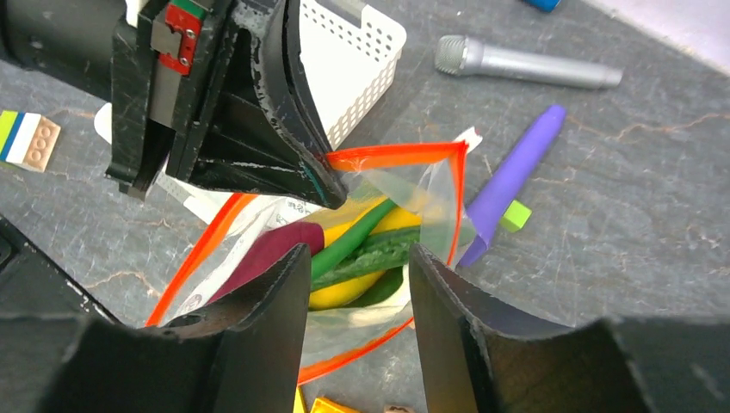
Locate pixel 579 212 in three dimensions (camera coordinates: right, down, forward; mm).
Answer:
(257, 6, 439)

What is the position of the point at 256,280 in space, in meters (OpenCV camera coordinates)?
(-0.030, 0.020, 0.105)

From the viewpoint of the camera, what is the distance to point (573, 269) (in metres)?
0.421

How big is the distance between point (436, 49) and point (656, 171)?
1.019 feet

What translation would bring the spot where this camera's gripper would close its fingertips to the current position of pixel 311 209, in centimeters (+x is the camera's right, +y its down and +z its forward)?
(-3.0, -1.6, 7.8)

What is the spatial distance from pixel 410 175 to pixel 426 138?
29.1cm

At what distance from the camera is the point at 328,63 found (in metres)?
0.494

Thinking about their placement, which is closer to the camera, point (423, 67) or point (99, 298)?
point (99, 298)

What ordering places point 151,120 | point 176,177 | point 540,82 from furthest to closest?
1. point 540,82
2. point 176,177
3. point 151,120

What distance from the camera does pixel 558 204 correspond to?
0.442m

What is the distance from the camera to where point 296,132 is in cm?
14.8

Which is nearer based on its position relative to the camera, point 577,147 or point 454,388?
point 454,388

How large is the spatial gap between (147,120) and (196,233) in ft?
1.129

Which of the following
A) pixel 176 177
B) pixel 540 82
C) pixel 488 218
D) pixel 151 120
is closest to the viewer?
pixel 151 120

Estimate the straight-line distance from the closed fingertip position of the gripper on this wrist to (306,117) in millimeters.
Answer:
61

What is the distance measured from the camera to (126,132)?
125mm

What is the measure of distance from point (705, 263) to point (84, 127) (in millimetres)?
771

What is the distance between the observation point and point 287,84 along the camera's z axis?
142 millimetres

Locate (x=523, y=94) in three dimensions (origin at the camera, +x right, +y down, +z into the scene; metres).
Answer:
(0.209, -0.148, 0.483)

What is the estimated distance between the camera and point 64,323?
3.4 cm

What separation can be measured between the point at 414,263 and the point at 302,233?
0.372 feet

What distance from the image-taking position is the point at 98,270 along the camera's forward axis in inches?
16.74

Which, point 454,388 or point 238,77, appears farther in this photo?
point 238,77

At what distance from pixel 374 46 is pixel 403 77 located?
6.0 centimetres

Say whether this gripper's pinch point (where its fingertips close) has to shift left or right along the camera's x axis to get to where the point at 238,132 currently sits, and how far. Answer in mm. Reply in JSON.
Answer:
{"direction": "left", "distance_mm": 51}

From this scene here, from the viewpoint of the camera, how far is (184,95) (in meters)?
0.113

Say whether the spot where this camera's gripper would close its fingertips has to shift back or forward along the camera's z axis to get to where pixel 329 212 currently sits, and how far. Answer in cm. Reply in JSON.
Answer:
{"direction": "forward", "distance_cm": 8.8}
